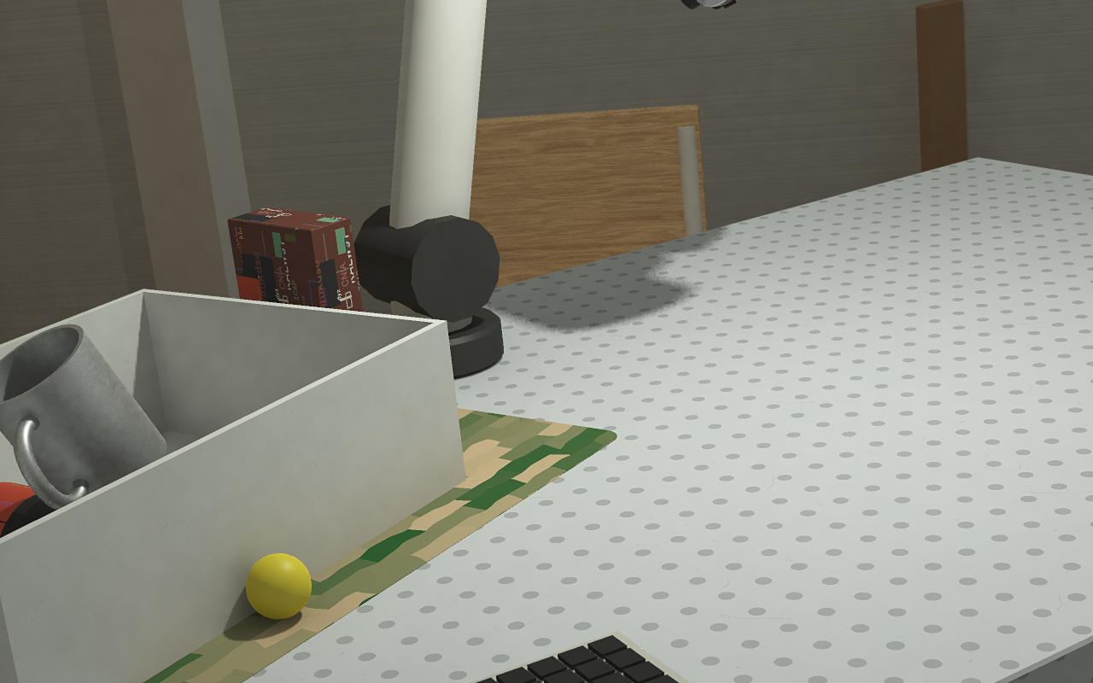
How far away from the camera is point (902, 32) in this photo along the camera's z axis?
4096 mm

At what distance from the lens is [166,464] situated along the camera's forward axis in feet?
3.334

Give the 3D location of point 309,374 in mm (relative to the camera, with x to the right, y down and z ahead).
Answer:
(-176, 24, 1310)

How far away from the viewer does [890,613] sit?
1008mm

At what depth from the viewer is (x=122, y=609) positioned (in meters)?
0.998

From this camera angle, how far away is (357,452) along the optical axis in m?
1.160

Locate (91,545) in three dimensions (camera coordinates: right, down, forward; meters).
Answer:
(-0.251, 0.113, 0.975)

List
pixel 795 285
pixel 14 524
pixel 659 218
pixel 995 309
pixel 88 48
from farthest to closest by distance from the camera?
pixel 88 48, pixel 659 218, pixel 795 285, pixel 995 309, pixel 14 524

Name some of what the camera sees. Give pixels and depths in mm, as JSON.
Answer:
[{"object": "ball", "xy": [278, 586], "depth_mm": 1057}]

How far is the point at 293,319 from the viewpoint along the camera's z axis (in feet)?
4.272

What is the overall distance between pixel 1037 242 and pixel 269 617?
940 millimetres

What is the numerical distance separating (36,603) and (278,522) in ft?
0.625

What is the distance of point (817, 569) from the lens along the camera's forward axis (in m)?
1.071

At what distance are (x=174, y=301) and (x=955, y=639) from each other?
0.678 m

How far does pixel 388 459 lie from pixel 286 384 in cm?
17.2

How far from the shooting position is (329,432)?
113.4cm

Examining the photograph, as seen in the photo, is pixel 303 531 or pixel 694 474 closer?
pixel 303 531

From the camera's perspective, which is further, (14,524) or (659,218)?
(659,218)
